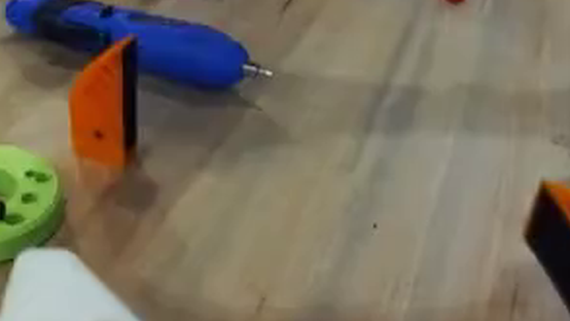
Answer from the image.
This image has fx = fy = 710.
> how far away is the point at (366, 242) from the camera in this shot
Close to 16.8 inches.
> how far away is the point at (528, 253) from the camera in this shot
Close to 17.2 inches.
> how far away is the point at (366, 135) from the camera in this shot
Close to 20.4 inches.
> how far away is the point at (386, 76) from the camera in this shot
Close to 23.3 inches.
> how far away is the point at (292, 156) from the camera in this shot
Close to 19.2 inches.
> how far away is the point at (109, 187) from the camera in this shot
Close to 17.1 inches.
> Give me the range from the camera to the point at (304, 168).
Maybe 18.8 inches.
